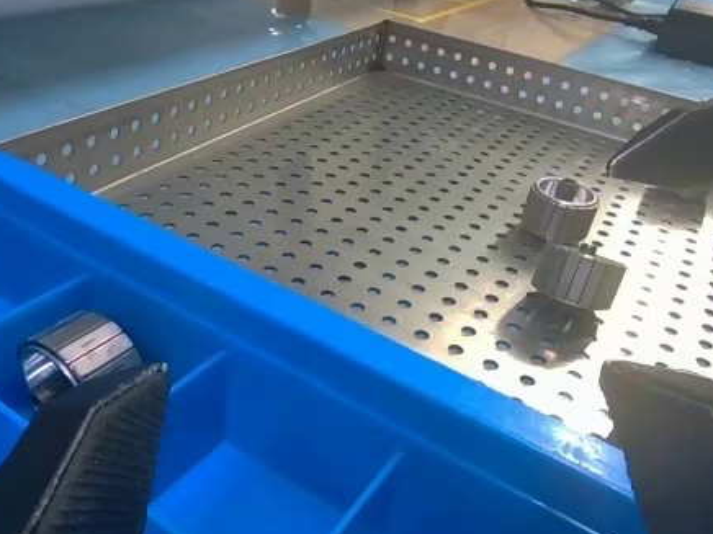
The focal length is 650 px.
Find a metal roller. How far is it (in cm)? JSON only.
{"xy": [558, 214], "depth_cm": 32.3}
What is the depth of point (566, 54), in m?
0.638
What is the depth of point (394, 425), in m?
0.150
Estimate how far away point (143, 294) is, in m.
0.180
